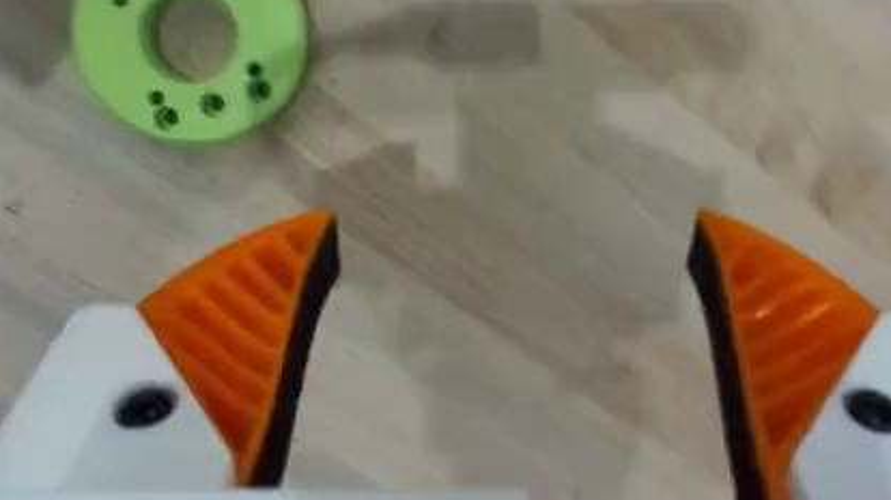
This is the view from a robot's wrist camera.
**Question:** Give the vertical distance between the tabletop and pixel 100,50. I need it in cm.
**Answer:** about 1.8cm

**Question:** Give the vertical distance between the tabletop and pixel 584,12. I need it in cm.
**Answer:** about 0.0cm

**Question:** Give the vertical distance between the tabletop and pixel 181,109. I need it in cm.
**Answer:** about 1.8cm

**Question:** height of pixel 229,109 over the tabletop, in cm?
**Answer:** about 1.8cm

